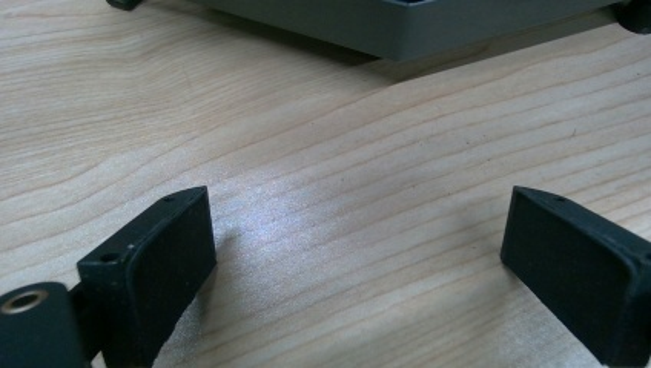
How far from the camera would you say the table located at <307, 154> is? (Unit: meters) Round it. 0.16 m.
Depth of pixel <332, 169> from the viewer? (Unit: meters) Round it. 0.15 m.
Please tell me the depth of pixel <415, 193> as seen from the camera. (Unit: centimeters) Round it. 15 cm.
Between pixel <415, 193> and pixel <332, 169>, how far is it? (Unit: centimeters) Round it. 4 cm.
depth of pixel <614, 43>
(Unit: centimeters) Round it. 19 cm.
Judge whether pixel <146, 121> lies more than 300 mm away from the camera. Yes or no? No.
